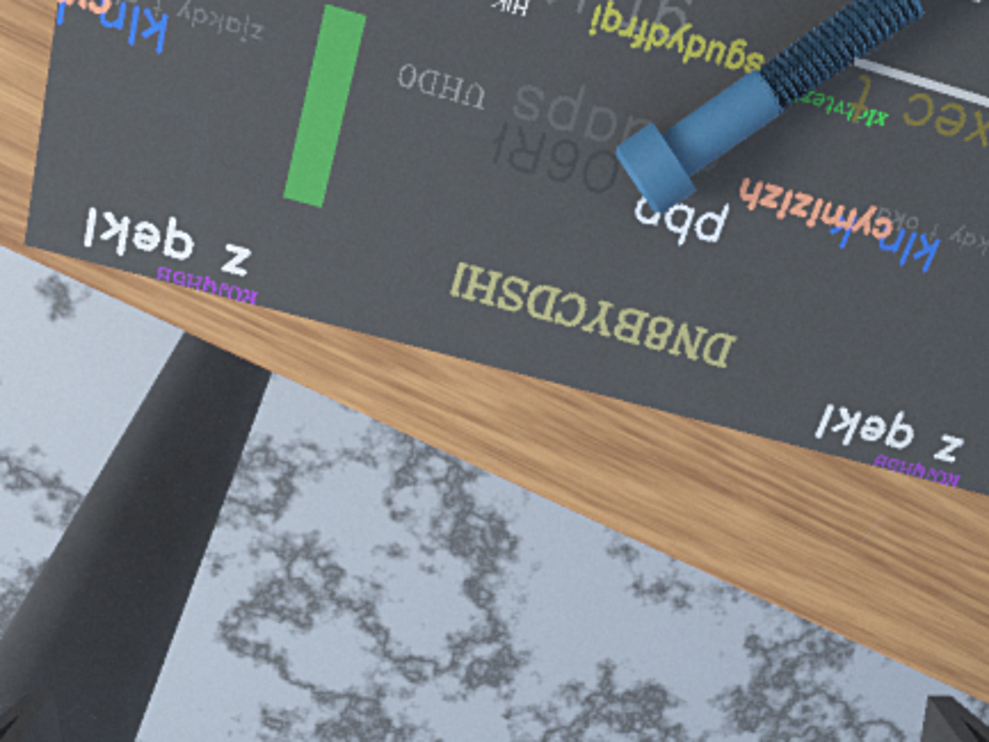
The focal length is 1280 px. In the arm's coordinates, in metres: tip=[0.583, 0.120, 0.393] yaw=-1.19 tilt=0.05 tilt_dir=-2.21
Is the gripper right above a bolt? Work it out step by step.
Bolt: at (764, 94)
Spot straight below the gripper: (470, 123)
Error right in the image: about 0.107 m
Error up in the image: about 0.015 m
Image right, in the arm's axes = (cos(yaw), sin(yaw)) = (cos(-1.19), sin(-1.19)) = (0.372, -0.928)
Image up, in the arm's axes = (-sin(yaw), cos(yaw)) = (0.928, 0.372)
Move = error right * image right + error up * image up = 0.107 * (0.372, -0.928) + 0.015 * (0.928, 0.372) = (0.054, -0.094) m
Goal = tip + move = (0.583, 0.120) + (0.054, -0.094) = (0.637, 0.026) m
Length of the move = sqrt(0.054^2 + (-0.094)^2) = 0.108 m
Lined up (within 0.02 m)? 0.108 >= 0.02, so no
